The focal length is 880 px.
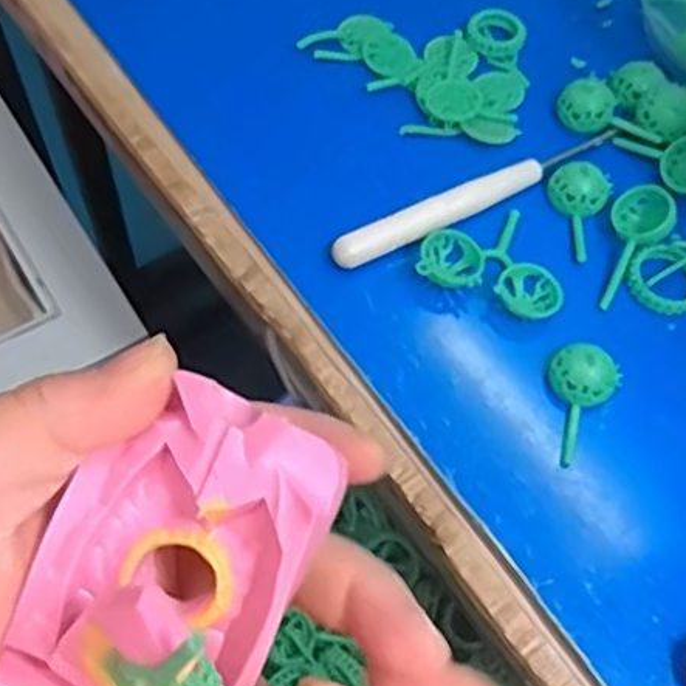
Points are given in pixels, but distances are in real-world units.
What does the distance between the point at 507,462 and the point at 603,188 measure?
10.6 cm

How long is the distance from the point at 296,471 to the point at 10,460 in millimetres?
52

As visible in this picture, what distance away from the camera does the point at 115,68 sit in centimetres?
32.6

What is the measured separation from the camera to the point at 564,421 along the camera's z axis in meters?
0.271

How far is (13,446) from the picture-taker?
0.519 feet

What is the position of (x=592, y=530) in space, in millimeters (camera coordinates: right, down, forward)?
(73, 55, 258)

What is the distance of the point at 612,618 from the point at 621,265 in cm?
11.6

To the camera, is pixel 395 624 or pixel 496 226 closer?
pixel 395 624

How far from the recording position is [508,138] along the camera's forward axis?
1.050ft

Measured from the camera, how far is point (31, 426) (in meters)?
0.159

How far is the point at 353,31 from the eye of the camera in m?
0.339

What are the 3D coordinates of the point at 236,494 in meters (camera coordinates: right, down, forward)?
(-0.020, 0.028, 0.161)

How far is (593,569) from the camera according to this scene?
25.2 cm

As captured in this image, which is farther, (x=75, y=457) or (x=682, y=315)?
(x=682, y=315)

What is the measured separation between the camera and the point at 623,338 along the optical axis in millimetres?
287

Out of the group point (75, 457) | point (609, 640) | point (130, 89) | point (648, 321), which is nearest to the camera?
point (75, 457)

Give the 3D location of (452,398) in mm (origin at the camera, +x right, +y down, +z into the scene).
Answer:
(34, 17, 275)

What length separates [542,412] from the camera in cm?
27.3

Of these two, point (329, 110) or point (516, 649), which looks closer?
point (516, 649)

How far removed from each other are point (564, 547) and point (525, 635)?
0.027m

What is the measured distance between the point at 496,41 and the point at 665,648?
8.87 inches

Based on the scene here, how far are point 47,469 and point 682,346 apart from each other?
8.23 inches

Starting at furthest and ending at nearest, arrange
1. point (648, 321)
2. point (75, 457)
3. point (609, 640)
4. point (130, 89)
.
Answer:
1. point (130, 89)
2. point (648, 321)
3. point (609, 640)
4. point (75, 457)
